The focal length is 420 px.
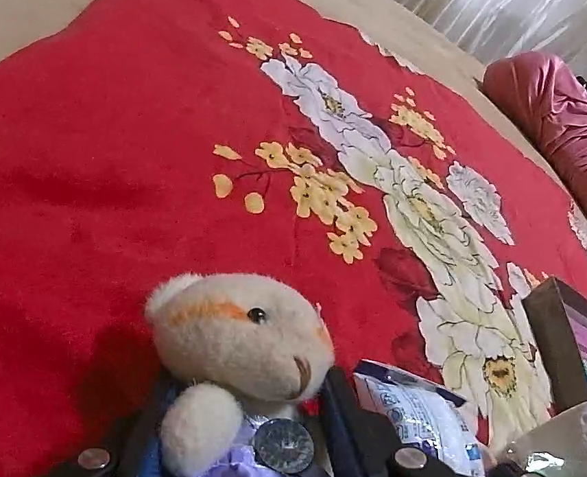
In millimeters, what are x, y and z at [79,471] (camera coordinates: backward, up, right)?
(-65, -45, -41)

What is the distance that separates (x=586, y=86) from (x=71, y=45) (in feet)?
12.342

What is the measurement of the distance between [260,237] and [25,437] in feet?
0.477

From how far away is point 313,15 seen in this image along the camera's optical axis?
54.8 cm

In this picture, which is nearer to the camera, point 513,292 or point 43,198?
point 43,198

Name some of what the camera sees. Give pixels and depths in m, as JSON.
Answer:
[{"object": "teddy bear", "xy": [238, 394], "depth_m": 0.099}]

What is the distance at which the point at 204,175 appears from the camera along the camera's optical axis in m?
0.220

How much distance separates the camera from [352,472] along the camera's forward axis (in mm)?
77

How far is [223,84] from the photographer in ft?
0.985

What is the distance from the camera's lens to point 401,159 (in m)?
0.404

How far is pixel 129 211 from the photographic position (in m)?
0.180

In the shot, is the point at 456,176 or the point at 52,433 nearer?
the point at 52,433

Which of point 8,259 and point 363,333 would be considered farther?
point 363,333

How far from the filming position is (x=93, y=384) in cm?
12.3

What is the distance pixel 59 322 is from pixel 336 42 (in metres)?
0.515

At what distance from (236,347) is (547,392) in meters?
0.300

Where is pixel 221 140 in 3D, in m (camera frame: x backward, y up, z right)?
(-0.249, 0.060, -0.043)

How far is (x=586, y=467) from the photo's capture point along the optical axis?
0.170m
